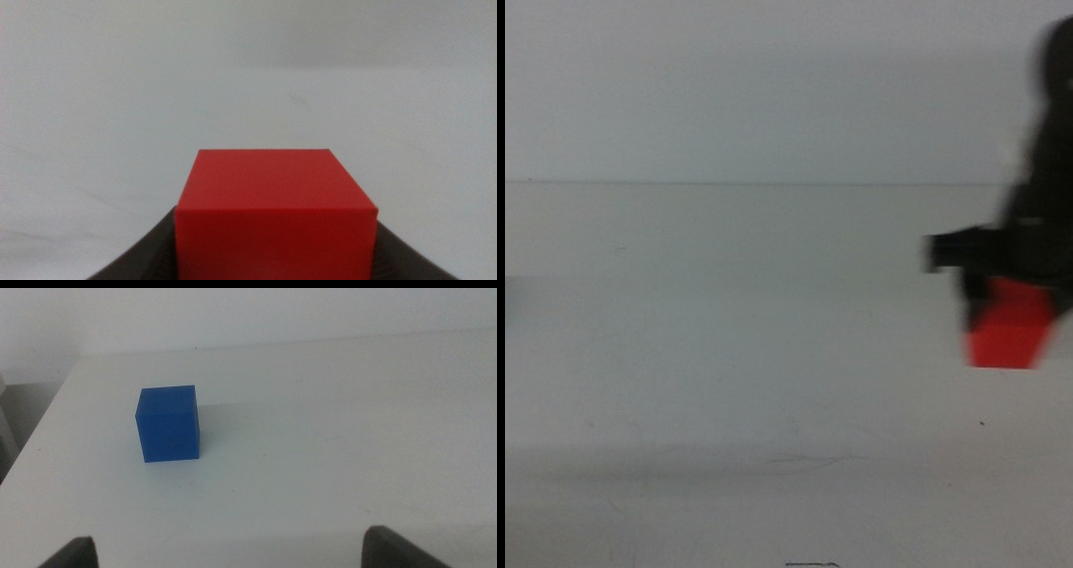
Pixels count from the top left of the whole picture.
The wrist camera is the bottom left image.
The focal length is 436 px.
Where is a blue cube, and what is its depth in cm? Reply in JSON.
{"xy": [169, 423], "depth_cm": 37.2}
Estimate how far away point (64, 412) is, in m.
0.493
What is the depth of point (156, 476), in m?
0.381
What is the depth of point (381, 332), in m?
0.601
